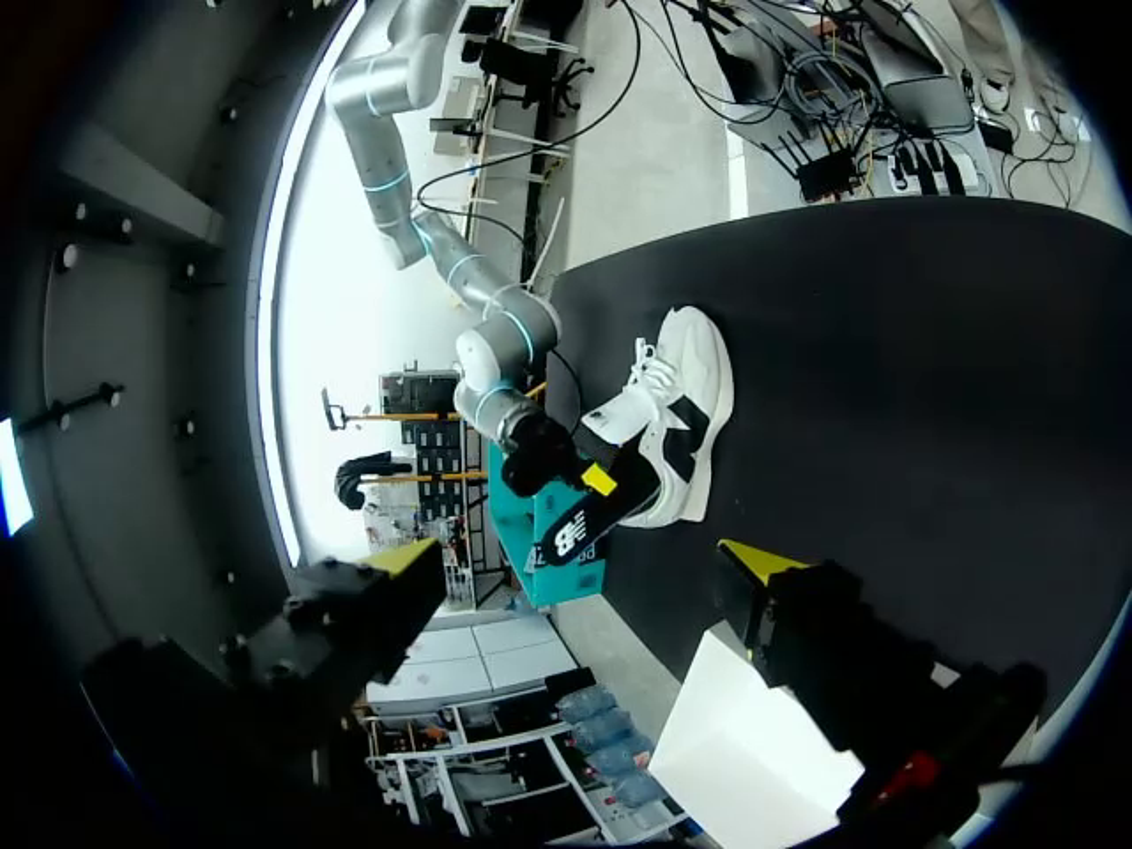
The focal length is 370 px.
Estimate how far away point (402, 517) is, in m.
3.376
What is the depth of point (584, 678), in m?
2.468
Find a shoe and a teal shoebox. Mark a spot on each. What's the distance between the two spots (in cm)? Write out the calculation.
Shoe: at (681, 375), depth ≈ 42.7 cm
Teal shoebox: at (520, 520), depth ≈ 102.4 cm
Offset across the image ≈ 45.6 cm
Depth offset = 102.4 - 42.7 = 59.7 cm
Total distance = sqrt(offset across the image^2 + depth offset^2) = sqrt(45.6^2 + 59.7^2) = 75.1 cm
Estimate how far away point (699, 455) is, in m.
0.449
